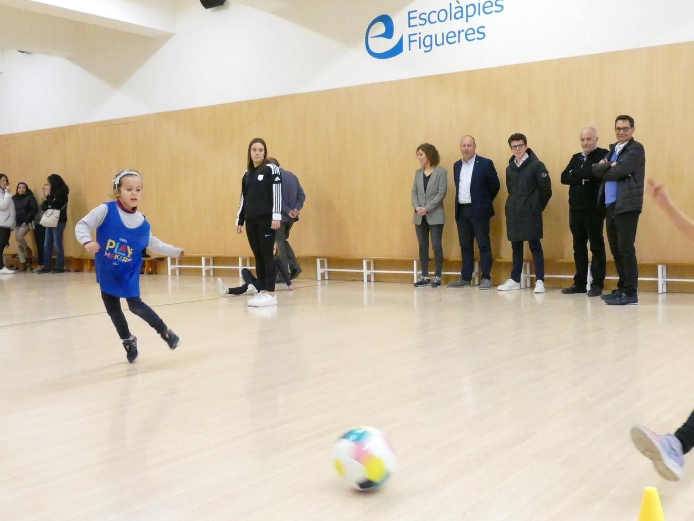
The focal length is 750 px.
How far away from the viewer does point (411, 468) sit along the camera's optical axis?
2.60 metres

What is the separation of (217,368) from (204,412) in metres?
1.05

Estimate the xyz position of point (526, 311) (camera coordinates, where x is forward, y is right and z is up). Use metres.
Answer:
(6.61, 1.61, -0.45)

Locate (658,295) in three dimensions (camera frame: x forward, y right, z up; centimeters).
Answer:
(761, 326, -37)

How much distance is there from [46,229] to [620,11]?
34.9 ft

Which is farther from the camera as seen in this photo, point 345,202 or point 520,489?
point 345,202

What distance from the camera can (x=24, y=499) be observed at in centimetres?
247

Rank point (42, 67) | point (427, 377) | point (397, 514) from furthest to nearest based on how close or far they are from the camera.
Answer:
point (42, 67) → point (427, 377) → point (397, 514)

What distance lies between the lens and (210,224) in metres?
12.0

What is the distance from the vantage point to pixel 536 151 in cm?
857

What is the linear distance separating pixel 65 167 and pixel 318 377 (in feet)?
37.3

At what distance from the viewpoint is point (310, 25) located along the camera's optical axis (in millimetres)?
10582

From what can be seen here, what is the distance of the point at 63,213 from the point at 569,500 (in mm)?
13036

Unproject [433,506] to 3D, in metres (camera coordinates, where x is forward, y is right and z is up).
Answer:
(2.25, 0.26, -0.74)

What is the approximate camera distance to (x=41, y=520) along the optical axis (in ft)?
7.49

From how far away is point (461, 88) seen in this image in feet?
30.0

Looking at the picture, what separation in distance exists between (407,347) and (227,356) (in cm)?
118

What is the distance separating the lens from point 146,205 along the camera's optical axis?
12943 millimetres

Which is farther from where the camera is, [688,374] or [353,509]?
[688,374]

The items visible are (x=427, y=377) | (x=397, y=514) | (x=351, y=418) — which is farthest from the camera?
(x=427, y=377)

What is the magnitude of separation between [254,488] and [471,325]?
3.62 m

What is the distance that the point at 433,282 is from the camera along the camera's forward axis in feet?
30.1

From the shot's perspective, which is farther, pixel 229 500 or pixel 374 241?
pixel 374 241
